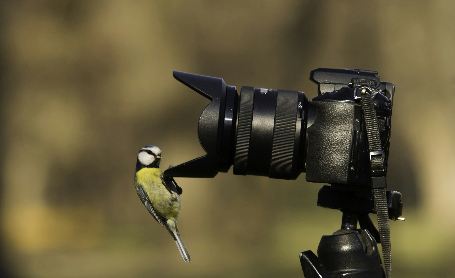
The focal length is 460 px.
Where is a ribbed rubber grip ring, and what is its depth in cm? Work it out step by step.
Position in the image: (284, 134)
Endpoints: (280, 178), (288, 90)
Apparent size = √((288 − 280)² + (178 − 90)²) = 88 px
Real size ≈ 8.2 cm
Depth = focal length × real size / apparent size = 460 × 8.2 / 88 = 42.9 cm
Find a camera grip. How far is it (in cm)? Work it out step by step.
Position in the image: (330, 142)
Endpoints: (325, 182), (335, 101)
Apparent size = √((335 − 325)² + (182 − 101)²) = 82 px
Real size ≈ 7.3 cm
Depth = focal length × real size / apparent size = 460 × 7.3 / 82 = 41.0 cm
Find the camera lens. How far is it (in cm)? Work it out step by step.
Position in the image: (248, 130)
Endpoints: (198, 127), (305, 135)
Apparent size = √((305 − 198)² + (135 − 127)²) = 107 px
Real size ≈ 10.1 cm
Depth = focal length × real size / apparent size = 460 × 10.1 / 107 = 43.4 cm
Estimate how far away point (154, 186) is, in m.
0.454
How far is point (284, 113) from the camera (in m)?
0.427
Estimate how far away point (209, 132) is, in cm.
42.1
